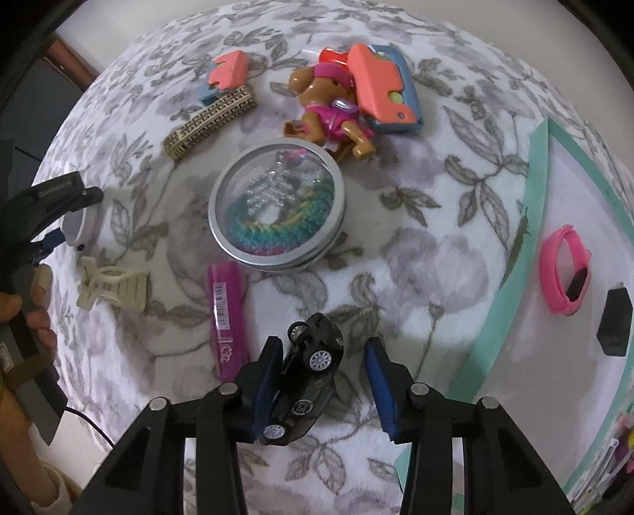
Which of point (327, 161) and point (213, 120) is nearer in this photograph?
point (327, 161)

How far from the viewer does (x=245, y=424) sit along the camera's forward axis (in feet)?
0.202

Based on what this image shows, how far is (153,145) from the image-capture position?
0.160m

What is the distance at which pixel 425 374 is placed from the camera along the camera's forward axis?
12.1 centimetres

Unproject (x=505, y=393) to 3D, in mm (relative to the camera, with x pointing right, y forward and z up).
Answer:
(118, 111, -74)

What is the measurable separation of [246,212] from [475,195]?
139 mm

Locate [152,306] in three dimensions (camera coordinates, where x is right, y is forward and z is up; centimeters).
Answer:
(-11.9, 14.2, -1.9)

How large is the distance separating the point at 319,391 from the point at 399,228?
0.096 meters

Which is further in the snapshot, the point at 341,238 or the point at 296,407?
the point at 341,238

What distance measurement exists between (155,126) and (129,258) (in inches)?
5.39

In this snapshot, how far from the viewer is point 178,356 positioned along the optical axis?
5.36 inches

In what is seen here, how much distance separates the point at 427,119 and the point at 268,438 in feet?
0.727

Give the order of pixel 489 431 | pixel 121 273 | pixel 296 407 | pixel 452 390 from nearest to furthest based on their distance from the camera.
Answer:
pixel 489 431 < pixel 296 407 < pixel 452 390 < pixel 121 273

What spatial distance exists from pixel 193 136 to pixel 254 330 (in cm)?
15.0

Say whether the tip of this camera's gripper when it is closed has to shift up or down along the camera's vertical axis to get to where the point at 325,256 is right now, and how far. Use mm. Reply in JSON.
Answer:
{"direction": "up", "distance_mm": 49}

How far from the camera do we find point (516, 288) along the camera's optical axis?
0.326 ft

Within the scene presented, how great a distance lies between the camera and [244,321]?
0.440ft

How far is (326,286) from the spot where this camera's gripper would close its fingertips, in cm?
3.2

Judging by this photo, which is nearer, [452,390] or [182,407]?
[182,407]

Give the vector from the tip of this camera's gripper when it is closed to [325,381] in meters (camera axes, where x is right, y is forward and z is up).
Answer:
(0.001, -0.032, -0.007)

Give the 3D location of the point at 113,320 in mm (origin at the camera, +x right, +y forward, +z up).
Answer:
(-170, 145, -34)

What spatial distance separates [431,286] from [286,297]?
0.081 metres

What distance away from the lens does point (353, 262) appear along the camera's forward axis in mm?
132

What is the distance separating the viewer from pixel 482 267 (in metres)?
0.124

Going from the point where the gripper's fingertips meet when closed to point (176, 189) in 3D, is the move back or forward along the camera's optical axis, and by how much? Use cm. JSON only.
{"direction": "forward", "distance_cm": 2.1}

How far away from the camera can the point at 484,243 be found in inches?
4.94

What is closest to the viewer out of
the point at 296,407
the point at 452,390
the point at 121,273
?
the point at 296,407
